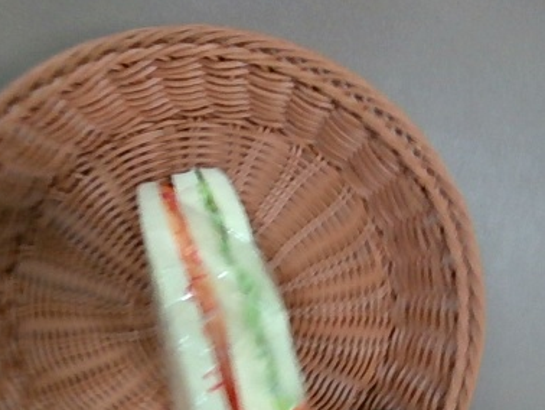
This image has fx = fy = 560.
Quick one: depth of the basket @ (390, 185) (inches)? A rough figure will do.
Estimated at 12 in.

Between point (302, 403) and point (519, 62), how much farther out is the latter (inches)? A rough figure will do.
4 in farther.

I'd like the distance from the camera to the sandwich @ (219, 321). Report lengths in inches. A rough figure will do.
Roughly 9 in from the viewpoint.

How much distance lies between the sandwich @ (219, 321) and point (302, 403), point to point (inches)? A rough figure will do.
Around 2 in, point to point.

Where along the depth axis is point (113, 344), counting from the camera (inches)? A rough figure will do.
Approximately 12 in.

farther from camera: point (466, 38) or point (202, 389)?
Point (466, 38), by depth.

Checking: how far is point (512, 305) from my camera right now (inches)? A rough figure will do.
About 13 in.

